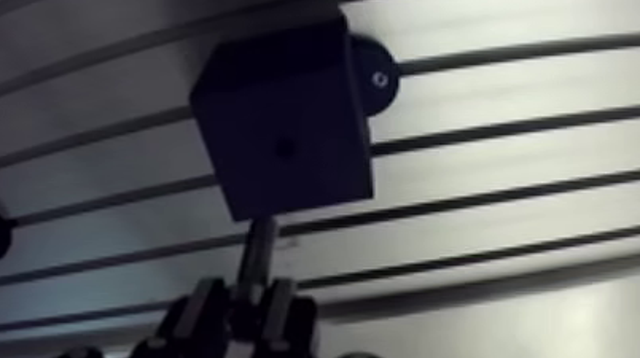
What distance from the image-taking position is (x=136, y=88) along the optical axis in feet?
1.156

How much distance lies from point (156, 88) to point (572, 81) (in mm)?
247

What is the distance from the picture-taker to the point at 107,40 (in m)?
0.334

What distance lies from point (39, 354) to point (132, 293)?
0.125 meters

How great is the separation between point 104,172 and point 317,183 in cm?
16.5

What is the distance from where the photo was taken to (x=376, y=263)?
421mm

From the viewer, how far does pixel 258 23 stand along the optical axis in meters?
0.330

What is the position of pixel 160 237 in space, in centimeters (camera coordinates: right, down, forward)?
(-11.2, 4.0, 41.5)

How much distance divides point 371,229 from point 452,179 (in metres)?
0.065

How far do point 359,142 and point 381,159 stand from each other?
8.9 cm

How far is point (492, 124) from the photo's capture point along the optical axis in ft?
1.202

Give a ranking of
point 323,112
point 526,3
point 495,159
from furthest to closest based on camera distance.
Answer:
point 495,159 > point 526,3 > point 323,112

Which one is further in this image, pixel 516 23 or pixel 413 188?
pixel 413 188

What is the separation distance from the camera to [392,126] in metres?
0.363

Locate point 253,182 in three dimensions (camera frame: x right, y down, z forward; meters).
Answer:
(-0.033, 0.001, 0.302)

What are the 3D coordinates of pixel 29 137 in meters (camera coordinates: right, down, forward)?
(-0.192, -0.031, 0.371)

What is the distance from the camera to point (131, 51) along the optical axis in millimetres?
342

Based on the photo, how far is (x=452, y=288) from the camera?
434 millimetres

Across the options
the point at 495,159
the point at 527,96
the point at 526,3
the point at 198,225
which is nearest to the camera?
the point at 526,3

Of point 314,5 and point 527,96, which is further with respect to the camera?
point 527,96

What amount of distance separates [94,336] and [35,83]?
0.750 feet

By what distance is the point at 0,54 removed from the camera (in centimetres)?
33.8

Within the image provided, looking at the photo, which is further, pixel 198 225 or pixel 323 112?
pixel 198 225
